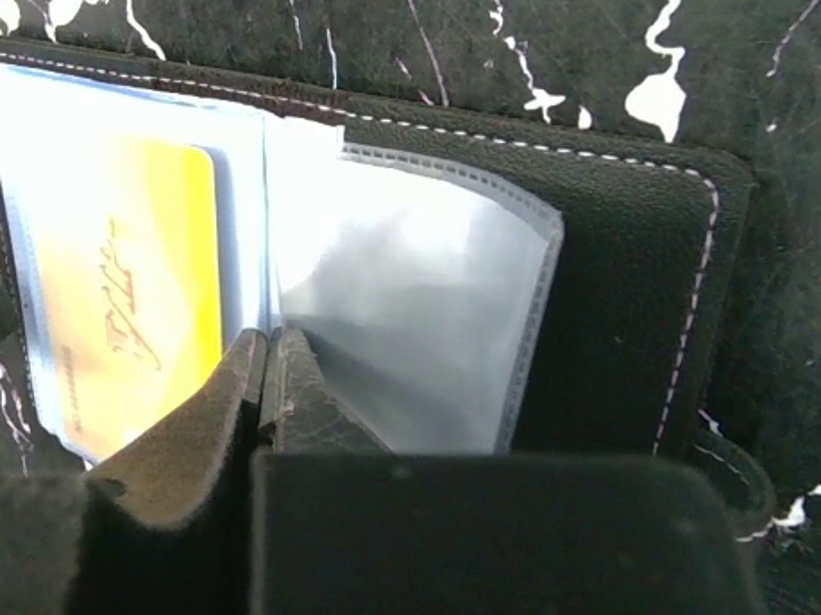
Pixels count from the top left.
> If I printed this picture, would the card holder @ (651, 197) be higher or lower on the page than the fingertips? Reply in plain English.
In the picture, the card holder @ (651, 197) appears higher than the fingertips.
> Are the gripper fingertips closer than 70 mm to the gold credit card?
yes
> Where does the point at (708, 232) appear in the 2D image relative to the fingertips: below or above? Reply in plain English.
In the 2D image, the point at (708, 232) is above the fingertips.
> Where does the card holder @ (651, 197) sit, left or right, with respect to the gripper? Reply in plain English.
Going by the photo, right.
